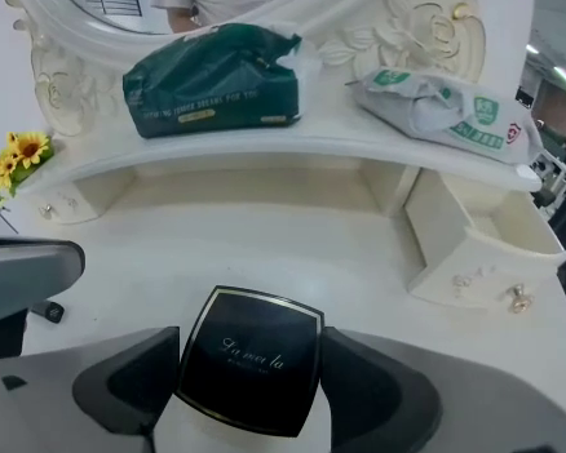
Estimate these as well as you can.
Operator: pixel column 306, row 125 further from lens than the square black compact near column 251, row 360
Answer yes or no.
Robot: Yes.
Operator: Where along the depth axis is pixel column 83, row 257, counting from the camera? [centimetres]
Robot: Depth: 16.3 cm.
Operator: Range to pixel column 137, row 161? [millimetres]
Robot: Maybe 147 mm.
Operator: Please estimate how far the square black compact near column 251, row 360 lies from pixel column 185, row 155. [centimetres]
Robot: 16.0 cm or so.
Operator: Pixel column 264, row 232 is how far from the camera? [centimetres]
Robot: Its depth is about 19.4 cm.
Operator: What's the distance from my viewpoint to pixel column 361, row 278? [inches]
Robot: About 6.3 in.
